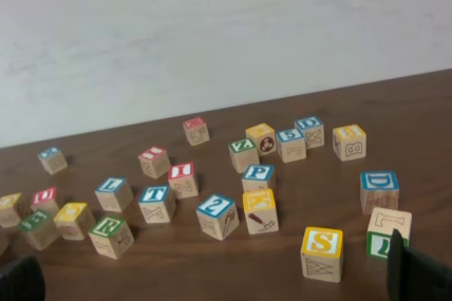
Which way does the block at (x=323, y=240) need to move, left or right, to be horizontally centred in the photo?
left

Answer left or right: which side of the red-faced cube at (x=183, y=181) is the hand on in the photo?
right

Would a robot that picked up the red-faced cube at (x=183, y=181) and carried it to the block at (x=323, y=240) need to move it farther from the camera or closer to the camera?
closer

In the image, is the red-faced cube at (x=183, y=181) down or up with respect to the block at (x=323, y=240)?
up

